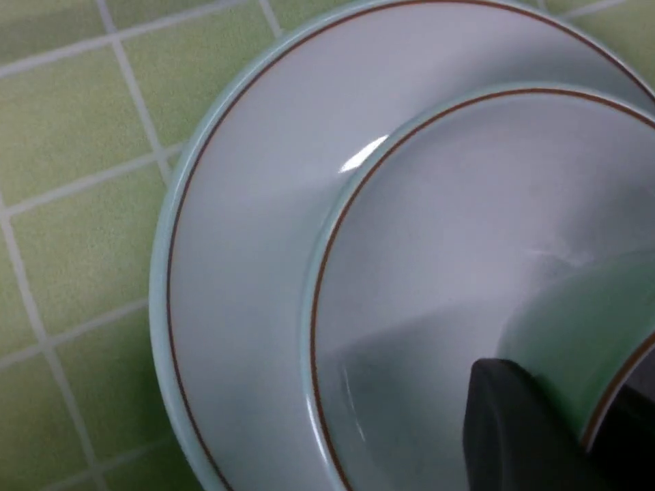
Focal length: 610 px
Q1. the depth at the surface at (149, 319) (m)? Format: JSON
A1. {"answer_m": 0.178}

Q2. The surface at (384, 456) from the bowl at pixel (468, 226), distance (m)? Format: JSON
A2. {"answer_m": 0.073}

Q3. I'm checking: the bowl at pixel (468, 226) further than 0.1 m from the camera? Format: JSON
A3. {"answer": true}

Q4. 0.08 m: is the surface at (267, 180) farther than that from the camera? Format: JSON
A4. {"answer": true}

